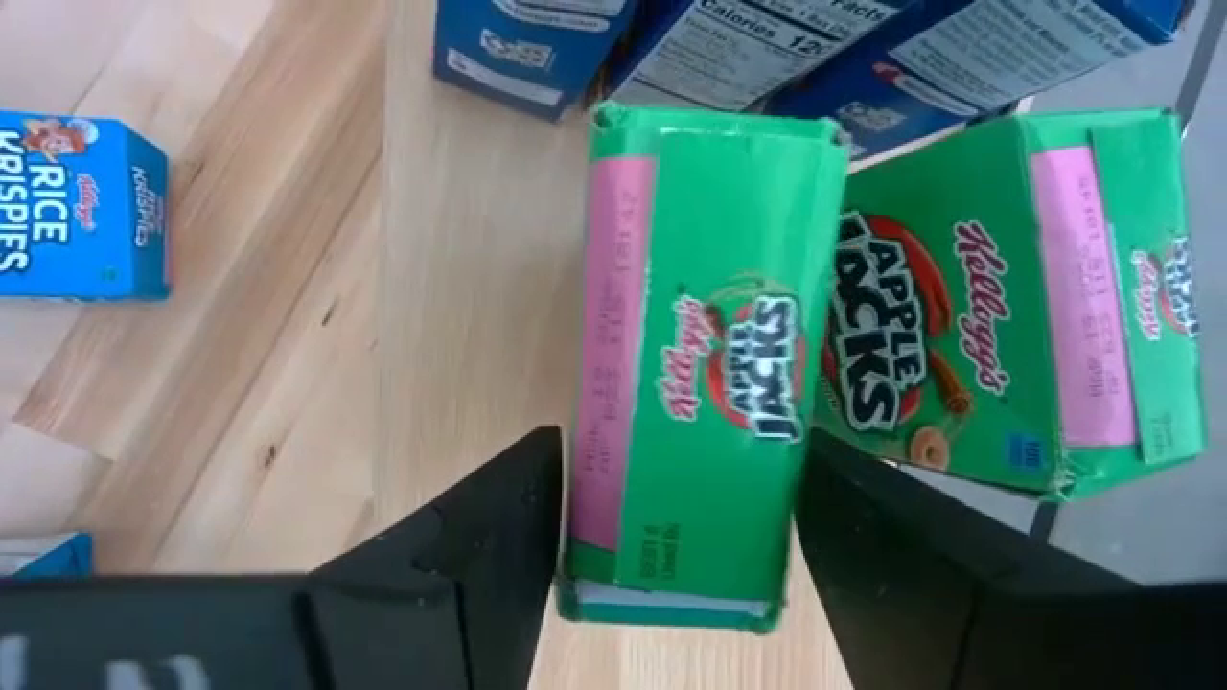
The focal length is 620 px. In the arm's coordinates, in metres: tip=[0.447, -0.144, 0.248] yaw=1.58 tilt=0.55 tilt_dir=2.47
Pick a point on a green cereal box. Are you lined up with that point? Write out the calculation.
Green cereal box: pixel (687, 365)
Where the gripper would land: (677, 453)
Offset right in the image ≈ -0.009 m
Offset up in the image ≈ 0.015 m
Image right, in the arm's axes = (cos(yaw), sin(yaw)) = (cos(1.58), sin(1.58)) = (-0.009, 1.000)
Image up, in the arm's axes = (-sin(yaw), cos(yaw)) = (-1.000, -0.009)
Move = offset right × image right + offset up × image up = -0.009 × (-0.009, 1.000) + 0.015 × (-1.000, -0.009) = (-0.015, -0.009) m
New position = tip + move = (0.447, -0.144) + (-0.015, -0.009) = (0.432, -0.153) m
Distance to move = √((-0.015)² + (-0.009)²) = 0.017 m
Lined up (within 0.02 m)? 0.017 < 0.02, so yes
